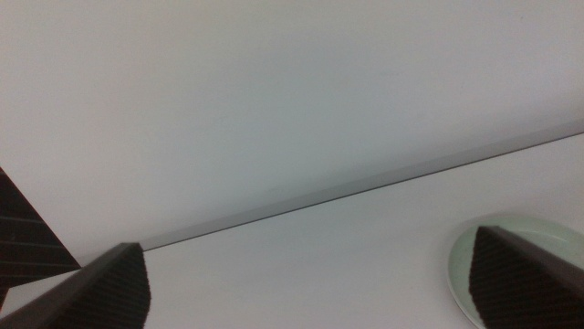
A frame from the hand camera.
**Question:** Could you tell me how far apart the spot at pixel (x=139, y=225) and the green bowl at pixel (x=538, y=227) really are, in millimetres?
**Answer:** About 570 mm.

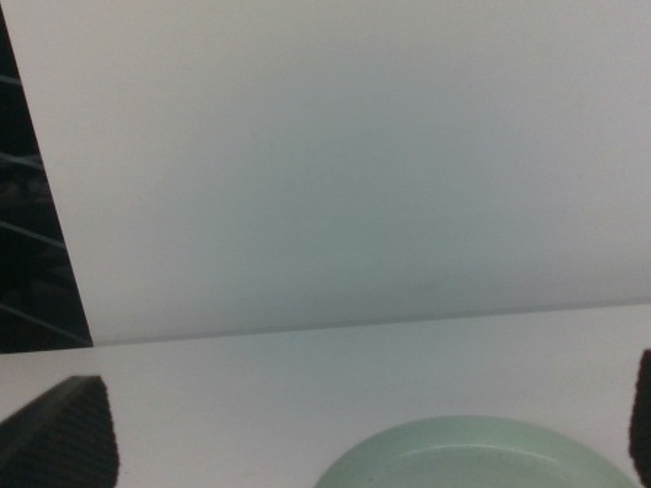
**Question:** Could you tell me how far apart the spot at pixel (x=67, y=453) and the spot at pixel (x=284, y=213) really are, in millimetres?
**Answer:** About 506 mm.

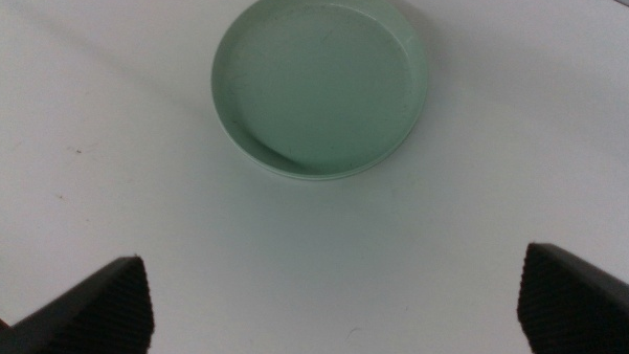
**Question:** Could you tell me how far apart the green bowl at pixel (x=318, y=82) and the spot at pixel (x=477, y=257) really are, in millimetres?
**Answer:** About 201 mm.

